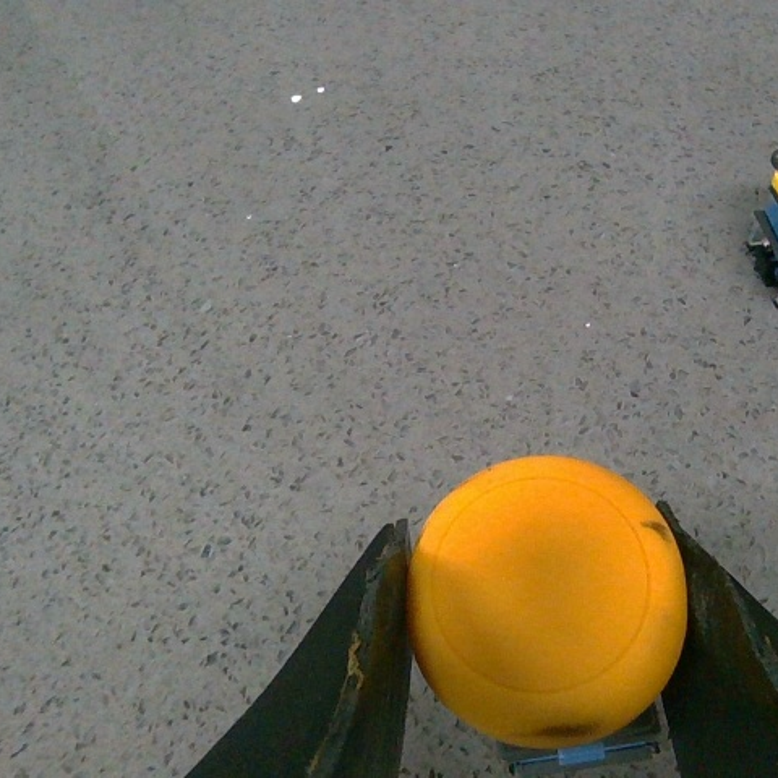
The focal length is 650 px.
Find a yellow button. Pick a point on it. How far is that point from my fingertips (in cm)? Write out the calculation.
Where the fingertips would meet: at (525, 516), depth ≈ 10.2 cm
Yellow button: at (548, 595), depth ≈ 8.1 cm
Ahead = object depth − fingertip depth = 8.1 − 10.2 = -2.1 cm
Right of the fingertips ≈ 0.1 cm
Down from the fingertips ≈ 0.6 cm
Total distance = √(ahead² + right² + down²) = √((-2.1)² + 0.1² + 0.6²) = 2.2 cm
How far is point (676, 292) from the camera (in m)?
0.21
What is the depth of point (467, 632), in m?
0.08
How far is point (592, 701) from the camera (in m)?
0.08
